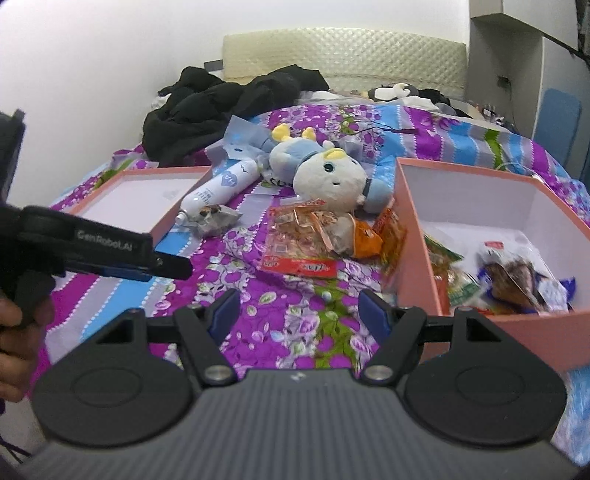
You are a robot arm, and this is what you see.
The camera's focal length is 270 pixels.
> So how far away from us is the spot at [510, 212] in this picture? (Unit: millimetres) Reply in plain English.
The spot at [510, 212] lies at roughly 421 mm from the camera.
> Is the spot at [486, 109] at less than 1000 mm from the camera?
Nope.
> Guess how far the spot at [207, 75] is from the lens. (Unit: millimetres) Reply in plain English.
Relative to the camera, the spot at [207, 75] sits at a depth of 1037 mm.
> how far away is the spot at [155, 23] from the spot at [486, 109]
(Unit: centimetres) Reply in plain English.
The distance from the spot at [486, 109] to the spot at [155, 23] is 263.5 cm.
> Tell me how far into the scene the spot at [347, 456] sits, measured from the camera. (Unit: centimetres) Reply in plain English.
The spot at [347, 456] appears at a camera distance of 3.3 cm.
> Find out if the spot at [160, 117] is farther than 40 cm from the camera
Yep.
